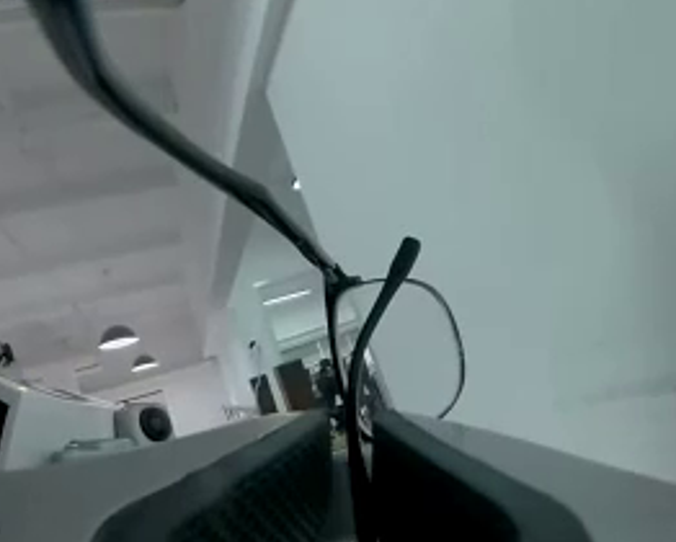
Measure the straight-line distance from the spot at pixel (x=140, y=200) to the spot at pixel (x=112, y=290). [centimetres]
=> 213.3 cm
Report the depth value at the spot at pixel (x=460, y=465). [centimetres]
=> 8.0 cm
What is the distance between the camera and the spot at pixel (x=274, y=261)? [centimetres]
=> 493.9 cm
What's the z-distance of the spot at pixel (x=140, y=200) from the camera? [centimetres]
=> 417.1 cm
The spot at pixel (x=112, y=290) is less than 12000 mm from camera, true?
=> yes
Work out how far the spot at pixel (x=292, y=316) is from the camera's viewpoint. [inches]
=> 203.1 in
